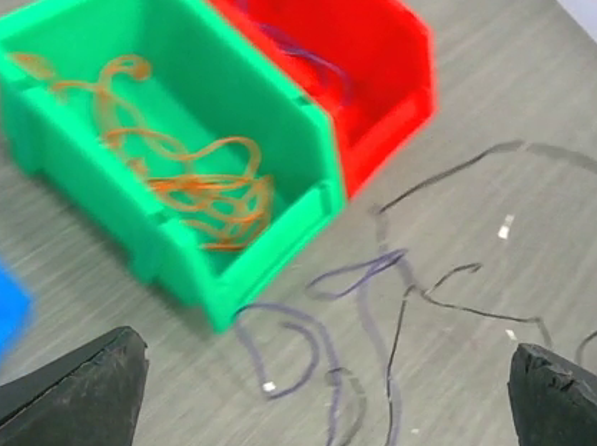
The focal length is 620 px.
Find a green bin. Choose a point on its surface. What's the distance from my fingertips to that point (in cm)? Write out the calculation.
Where the fingertips would meet: pixel (325, 355), depth ≈ 14.9 cm
Green bin: pixel (215, 95), depth ≈ 38.5 cm
Forward = object depth − fingertip depth = 38.5 − 14.9 = 23.6 cm
Right of the fingertips ≈ -7.4 cm
Down from the fingertips ≈ -13.3 cm
Distance = √(forward² + right² + down²) = √(23.6² + (-7.4)² + (-13.3)²) = 28.1 cm
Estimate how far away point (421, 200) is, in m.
0.460
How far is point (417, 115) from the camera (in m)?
0.446
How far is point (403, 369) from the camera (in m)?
0.400
